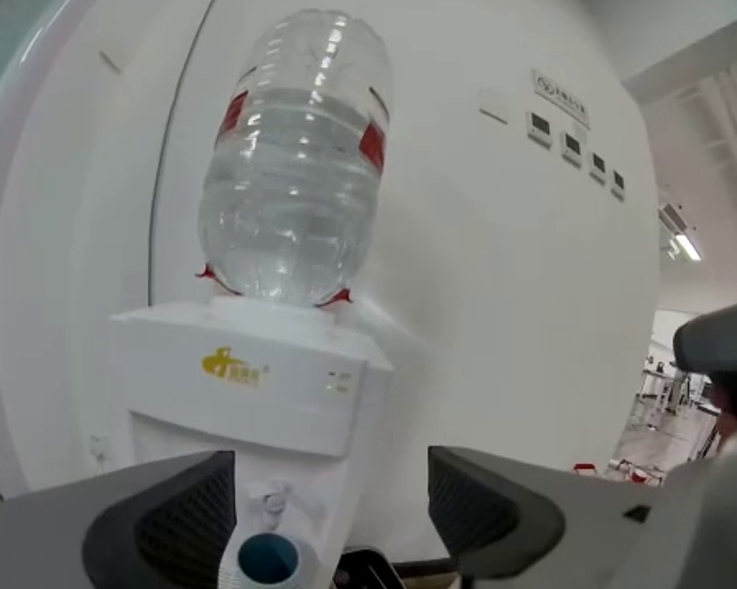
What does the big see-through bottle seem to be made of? Clear plastic
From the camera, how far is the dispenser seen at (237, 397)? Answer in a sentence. The camera is 7.9 inches from the dispenser seen at (237, 397).
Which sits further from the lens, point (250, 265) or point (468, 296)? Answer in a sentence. That's point (468, 296).
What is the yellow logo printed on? The front of the white water dispenser
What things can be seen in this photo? A water dispenser with a large water bottle on top, a cup with a dark blue inside, a white wall with small control panels, a ceiling light, and the gripper's two jaws.
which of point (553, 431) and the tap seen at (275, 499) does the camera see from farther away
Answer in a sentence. The more distant is point (553, 431).
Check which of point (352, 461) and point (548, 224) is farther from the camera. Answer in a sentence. I think point (548, 224).
